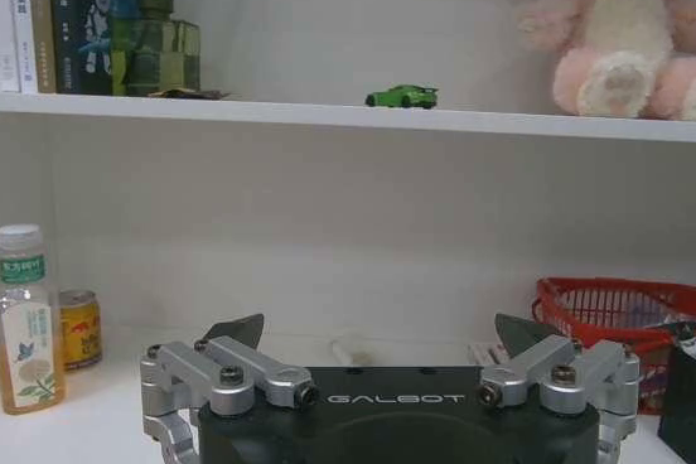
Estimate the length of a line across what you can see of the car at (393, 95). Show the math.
True span ≈ 7.7 cm
Opposite edges: (367, 95), (437, 97)
Span in pixels = √((437 - 367)² + (97 - 95)²) = 70 px
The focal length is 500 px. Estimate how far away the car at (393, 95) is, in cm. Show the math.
Distance from the camera = focal length × true span / span in pixels = 500 × 7.7 / 70 = 55.0 cm
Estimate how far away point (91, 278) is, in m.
0.757
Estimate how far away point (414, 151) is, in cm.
70.4
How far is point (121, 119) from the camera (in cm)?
71.1
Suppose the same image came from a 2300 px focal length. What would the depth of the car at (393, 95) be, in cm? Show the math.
Distance from the camera = focal length × true span / span in pixels = 2300 × 7.7 / 70 = 253.0 cm
